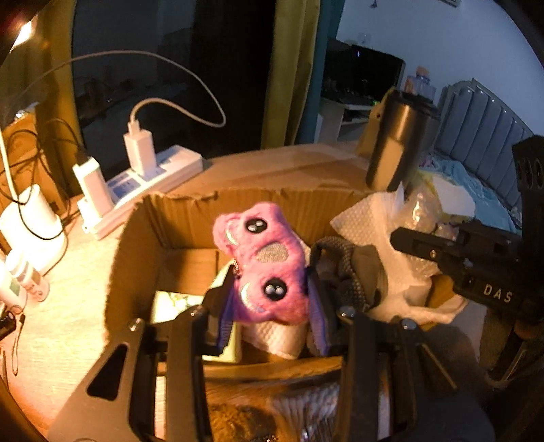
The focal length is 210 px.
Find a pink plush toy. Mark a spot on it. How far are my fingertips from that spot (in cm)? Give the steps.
Where the fingertips would meet: pixel (269, 273), depth ≈ 13.1 cm
Pink plush toy: pixel (269, 290), depth ≈ 9.4 cm
Ahead = object depth - fingertip depth = 9.4 - 13.1 = -3.7 cm
Right of the fingertips ≈ 0.0 cm
Down from the fingertips ≈ -0.1 cm
Distance = sqrt(ahead^2 + right^2 + down^2) = sqrt((-3.7)^2 + 0.0^2 + (-0.1)^2) = 3.7 cm
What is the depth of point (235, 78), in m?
0.649
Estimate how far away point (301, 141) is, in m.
0.925
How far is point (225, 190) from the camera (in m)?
0.157
